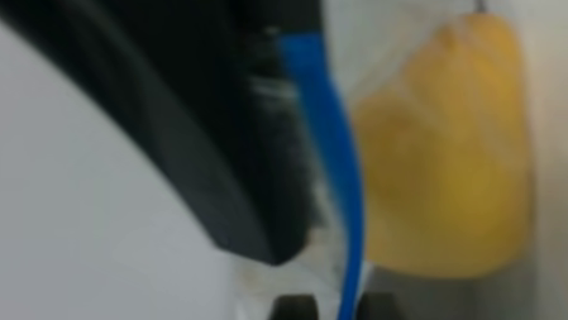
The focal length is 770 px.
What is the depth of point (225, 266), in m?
0.514
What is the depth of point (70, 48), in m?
0.126
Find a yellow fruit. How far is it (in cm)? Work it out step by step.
Pixel: (442, 132)
Edges: (432, 38), (453, 277)
Size in the image = sqrt((453 - 432)**2 + (277 - 38)**2) = 240 px
Real size ~ 7.8 cm
Depth = focal length * real size / size in the image = 770 * 7.8 / 240 = 25.0 cm
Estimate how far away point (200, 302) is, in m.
0.543
